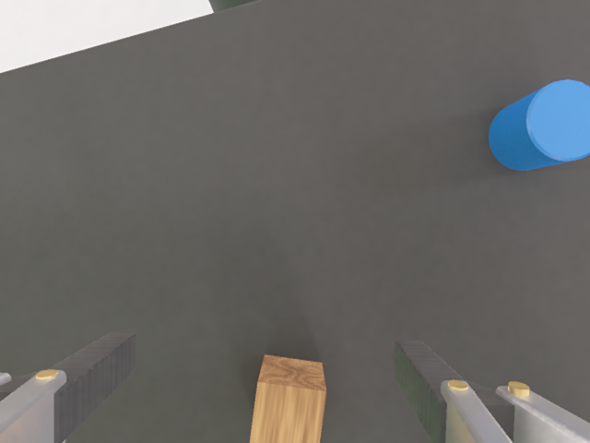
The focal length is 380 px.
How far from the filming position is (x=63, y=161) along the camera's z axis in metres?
0.163

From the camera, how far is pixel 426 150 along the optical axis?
6.36 inches

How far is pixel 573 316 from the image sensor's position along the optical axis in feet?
0.530

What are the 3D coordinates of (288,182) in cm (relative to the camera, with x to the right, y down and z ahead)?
(-0.3, -1.7, 16.2)

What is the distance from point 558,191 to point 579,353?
68 mm

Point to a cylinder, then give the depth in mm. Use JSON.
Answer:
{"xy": [544, 127], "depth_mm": 133}

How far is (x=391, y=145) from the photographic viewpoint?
0.162m

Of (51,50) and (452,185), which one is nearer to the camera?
(452,185)

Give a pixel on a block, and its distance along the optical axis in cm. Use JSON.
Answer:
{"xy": [289, 401], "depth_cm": 13.6}

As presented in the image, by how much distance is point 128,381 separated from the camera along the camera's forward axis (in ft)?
0.536

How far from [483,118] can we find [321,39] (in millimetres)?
76

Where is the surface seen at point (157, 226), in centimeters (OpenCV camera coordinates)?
(-5.8, 0.2, 16.3)

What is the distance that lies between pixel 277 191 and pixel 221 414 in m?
0.098

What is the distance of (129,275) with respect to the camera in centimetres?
16.3

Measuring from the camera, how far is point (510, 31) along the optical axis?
161 millimetres

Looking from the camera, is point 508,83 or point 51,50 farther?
point 51,50

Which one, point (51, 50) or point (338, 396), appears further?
point (51, 50)

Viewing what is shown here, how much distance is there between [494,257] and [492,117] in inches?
2.30

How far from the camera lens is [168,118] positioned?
0.533 ft
